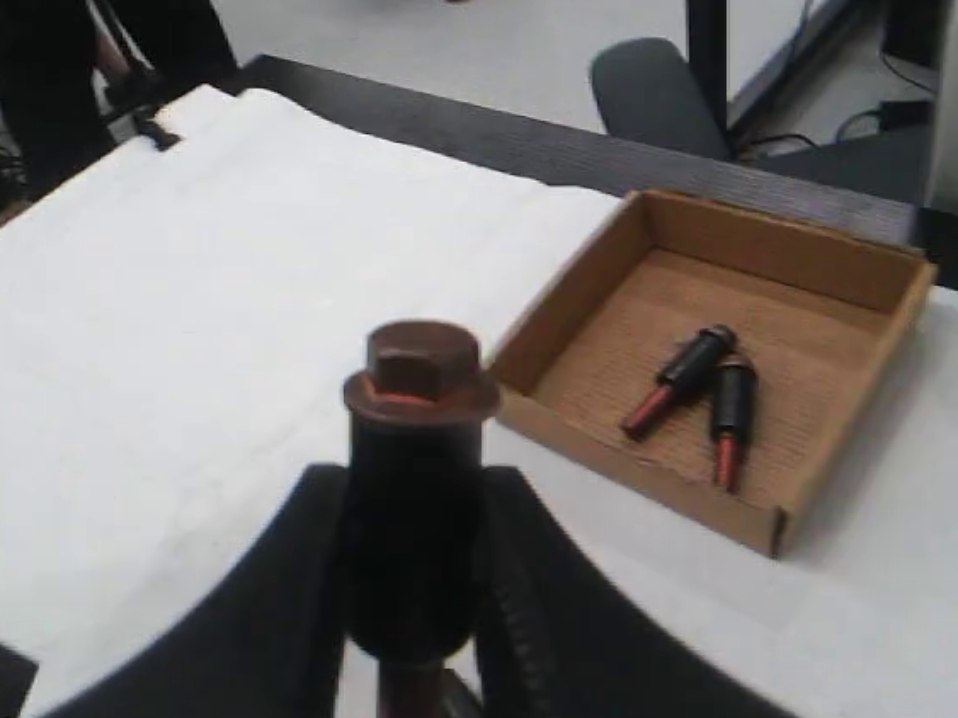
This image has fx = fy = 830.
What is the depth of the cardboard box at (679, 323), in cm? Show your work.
True size ≈ 15.6 cm
Edge pixels: (567, 268), (860, 412)
Apparent size = √((860 − 567)² + (412 − 268)²) = 326 px
Depth = focal length × true size / apparent size = 830 × 15.6 / 326 = 39.7 cm
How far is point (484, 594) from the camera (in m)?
0.105
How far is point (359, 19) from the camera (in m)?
2.590
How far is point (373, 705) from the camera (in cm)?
35.1
